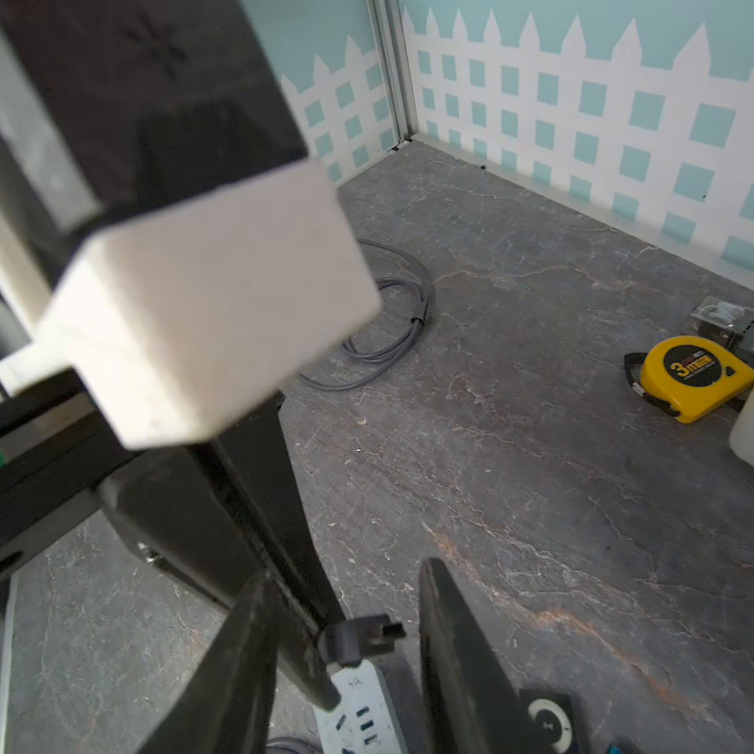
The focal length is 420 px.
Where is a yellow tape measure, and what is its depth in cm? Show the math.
Location: (695, 375)
Opposite edges: (662, 409), (709, 340)
Size in the image = √((709 - 662)² + (409 - 340)²) = 83 px
Physical size ≈ 6.3 cm
Distance from the camera = focal length × physical size / size in the image = 420 × 6.3 / 83 = 31.9 cm
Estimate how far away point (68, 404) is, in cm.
9.7
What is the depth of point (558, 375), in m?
0.369
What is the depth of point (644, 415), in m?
0.327
